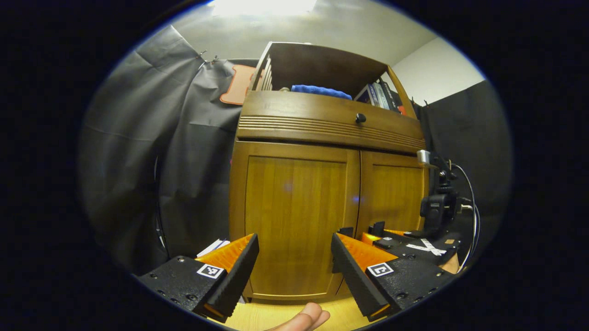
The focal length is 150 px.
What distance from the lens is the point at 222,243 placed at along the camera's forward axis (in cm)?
34.6

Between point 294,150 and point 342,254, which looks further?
point 294,150

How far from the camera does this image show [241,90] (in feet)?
2.005

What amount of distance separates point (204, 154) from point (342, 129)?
0.519 m

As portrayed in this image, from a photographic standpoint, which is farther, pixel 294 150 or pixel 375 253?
pixel 294 150

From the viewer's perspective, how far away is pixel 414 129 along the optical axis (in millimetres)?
325

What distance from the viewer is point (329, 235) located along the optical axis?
0.266m

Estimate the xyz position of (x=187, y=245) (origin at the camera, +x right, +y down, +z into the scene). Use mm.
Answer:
(-458, 381, 421)

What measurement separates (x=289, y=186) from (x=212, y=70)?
2.862ft

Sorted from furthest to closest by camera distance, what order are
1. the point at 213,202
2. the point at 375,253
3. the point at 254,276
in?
the point at 213,202
the point at 254,276
the point at 375,253

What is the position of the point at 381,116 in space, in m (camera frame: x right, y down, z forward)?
(0.233, -0.155, 0.316)

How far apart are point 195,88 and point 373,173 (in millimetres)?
819

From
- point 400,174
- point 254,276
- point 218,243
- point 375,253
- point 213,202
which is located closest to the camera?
point 375,253

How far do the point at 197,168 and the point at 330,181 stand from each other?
0.505 m

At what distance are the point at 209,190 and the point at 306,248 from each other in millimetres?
476

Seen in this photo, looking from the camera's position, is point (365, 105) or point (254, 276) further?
point (365, 105)

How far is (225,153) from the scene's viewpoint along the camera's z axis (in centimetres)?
58.4

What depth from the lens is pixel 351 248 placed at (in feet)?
0.348

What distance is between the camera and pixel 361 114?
286 millimetres

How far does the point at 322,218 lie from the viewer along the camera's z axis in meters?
0.270

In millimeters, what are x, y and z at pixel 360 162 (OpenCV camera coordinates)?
(143, -13, 294)

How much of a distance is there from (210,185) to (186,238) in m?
0.299

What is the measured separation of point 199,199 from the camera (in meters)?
0.500
